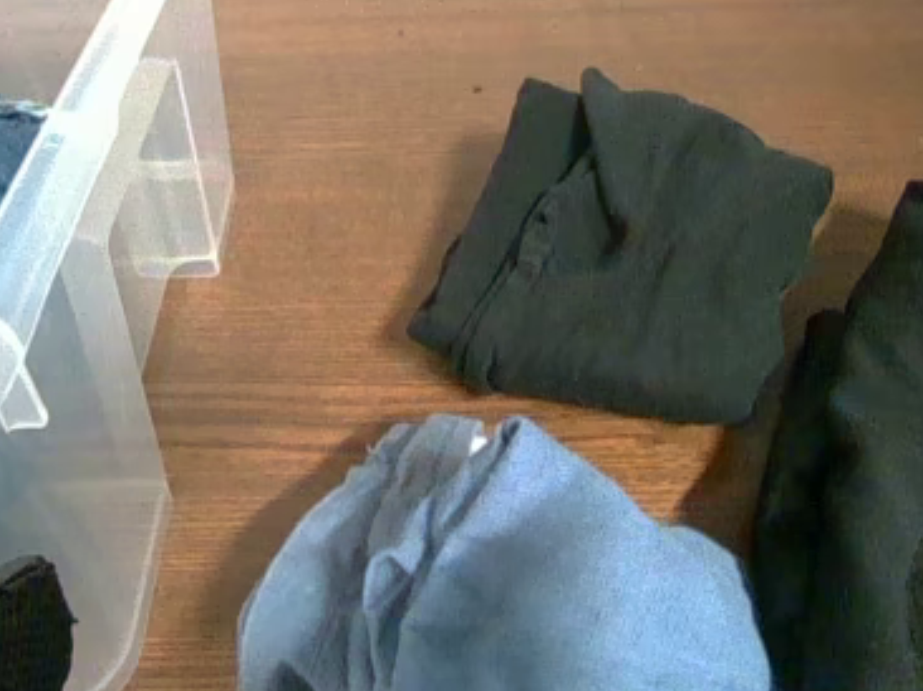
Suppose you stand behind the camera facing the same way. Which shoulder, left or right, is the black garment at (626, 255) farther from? left
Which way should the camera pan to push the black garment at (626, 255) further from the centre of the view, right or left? left
